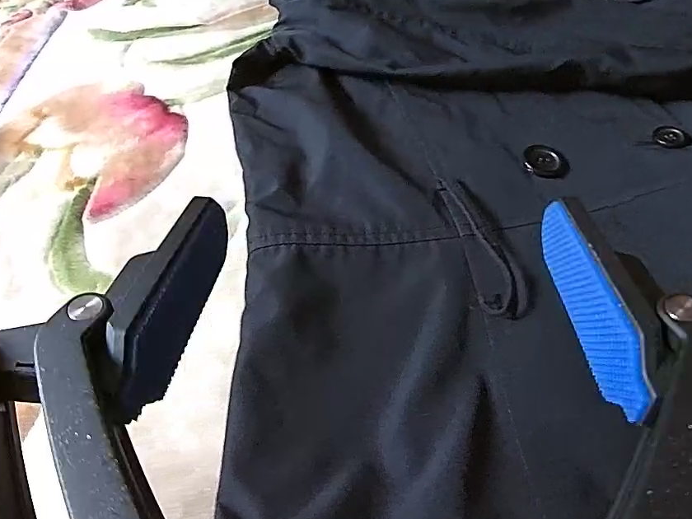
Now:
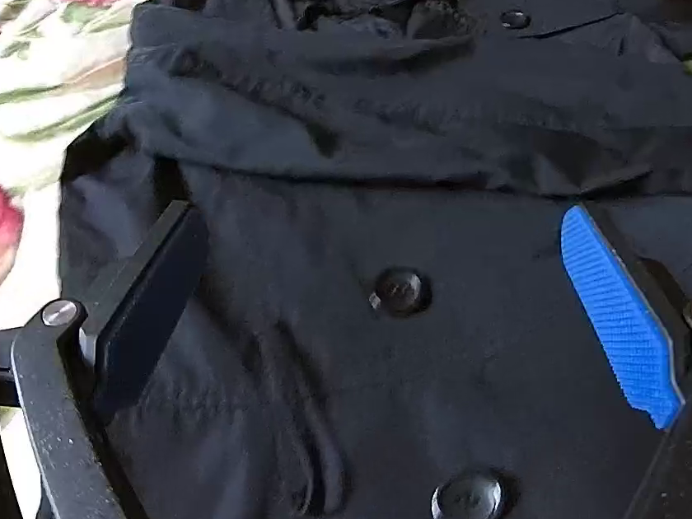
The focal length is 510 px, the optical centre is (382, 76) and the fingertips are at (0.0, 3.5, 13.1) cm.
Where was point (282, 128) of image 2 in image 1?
[428, 52]
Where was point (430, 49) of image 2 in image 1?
[538, 1]
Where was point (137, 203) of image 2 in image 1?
[313, 100]
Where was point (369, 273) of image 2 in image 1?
[517, 149]
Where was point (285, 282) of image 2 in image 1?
[452, 155]
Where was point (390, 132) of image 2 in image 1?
[514, 59]
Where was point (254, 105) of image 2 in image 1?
[402, 36]
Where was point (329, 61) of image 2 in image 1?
[457, 5]
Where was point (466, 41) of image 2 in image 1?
out of view
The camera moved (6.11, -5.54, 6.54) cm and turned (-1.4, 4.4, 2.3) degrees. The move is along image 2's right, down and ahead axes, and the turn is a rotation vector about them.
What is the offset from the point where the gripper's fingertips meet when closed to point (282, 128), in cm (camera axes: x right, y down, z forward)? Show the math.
Match in image 1: (428, 52)
Lens distortion: small
With the camera's turn undone = (428, 52) rotated by (1.4, -4.4, -2.3) degrees = (388, 39)
Parallax in x = 388 − 282 = 106 px
Pixels from centre = 388 − 382 = 6 px
Depth = (focal length × move right − pixels from centre × move ahead) ÷ parallax = (510 × 6.11 − 6 × 6.54) ÷ 106 = (3116.1 − 39.24) ÷ 106 = 3076.86 ÷ 106 = 29.0 cm
Right of the camera = (x − centre x) × depth ÷ focal length = (282 − 382) × 29.0 ÷ 510 = -5.7 cm
Down from the camera = (y − centre y) × depth ÷ focal length = (128 − 76) × 29.0 ÷ 510 = 3.0 cm
From the fingertips = (right, down, depth) − fingertips = (-5.7, 3.0, 29.0) − (0.0, 3.5, 13.1) = (-5.7, -0.5, 15.9) cm
If I closed now, would that point be between the fingertips? no
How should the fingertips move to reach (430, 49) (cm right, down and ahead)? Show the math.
Match in image 1: (538, 1)
Lens distortion: too large to triangulate
Depth by eye ≈ 34.8 cm
Right of the camera = (x − centre x) × depth ÷ focal length = (430 − 382) × 34.8 ÷ 510 = 3.3 cm
Down from the camera = (y − centre y) × depth ÷ focal length = (49 − 76) × 34.8 ÷ 510 = -1.8 cm
From the fingertips = (right, down, depth) − fingertips = (3.3, -1.8, 34.8) − (0.0, 3.5, 13.1) = (3.3, -5.3, 21.7) cm
If I closed now, would that point be between the fingertips? no
